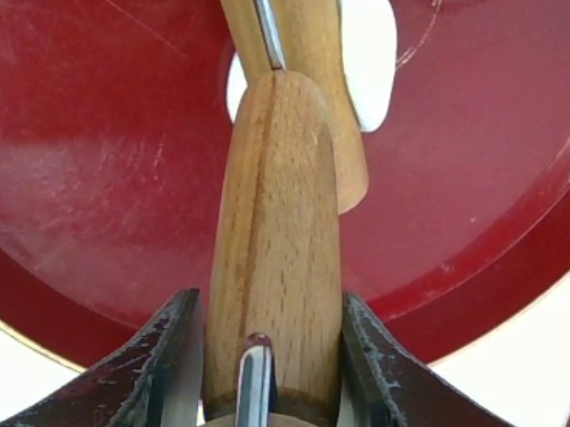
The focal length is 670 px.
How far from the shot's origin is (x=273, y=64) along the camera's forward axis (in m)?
0.171

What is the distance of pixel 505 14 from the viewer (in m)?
0.242

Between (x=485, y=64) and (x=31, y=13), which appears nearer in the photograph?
(x=31, y=13)

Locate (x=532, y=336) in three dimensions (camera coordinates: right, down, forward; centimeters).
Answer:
(12.3, 6.1, 33.3)

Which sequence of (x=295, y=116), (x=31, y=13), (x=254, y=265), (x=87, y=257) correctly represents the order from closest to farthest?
(x=254, y=265) < (x=295, y=116) < (x=31, y=13) < (x=87, y=257)

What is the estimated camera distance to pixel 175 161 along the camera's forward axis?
0.736 feet

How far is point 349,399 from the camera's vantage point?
0.286ft

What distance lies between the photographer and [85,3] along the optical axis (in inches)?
7.59

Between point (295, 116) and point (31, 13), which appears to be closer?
point (295, 116)

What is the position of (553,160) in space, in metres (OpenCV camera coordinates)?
(0.112, -0.022, 0.280)

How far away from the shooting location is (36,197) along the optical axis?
0.212 metres

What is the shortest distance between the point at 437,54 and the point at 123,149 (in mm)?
115

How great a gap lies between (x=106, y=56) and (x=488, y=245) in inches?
6.99

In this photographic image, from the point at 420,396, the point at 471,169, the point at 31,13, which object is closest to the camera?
the point at 420,396

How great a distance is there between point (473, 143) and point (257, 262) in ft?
0.531

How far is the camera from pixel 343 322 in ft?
0.425

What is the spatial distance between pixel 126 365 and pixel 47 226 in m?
0.129

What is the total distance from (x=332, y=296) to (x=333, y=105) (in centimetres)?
6.8

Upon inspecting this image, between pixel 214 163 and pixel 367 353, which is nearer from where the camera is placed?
pixel 367 353

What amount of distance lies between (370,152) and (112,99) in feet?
0.314

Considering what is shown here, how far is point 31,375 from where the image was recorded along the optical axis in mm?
244

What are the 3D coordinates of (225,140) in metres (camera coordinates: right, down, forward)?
(-0.020, -0.025, 0.227)

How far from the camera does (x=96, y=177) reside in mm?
216
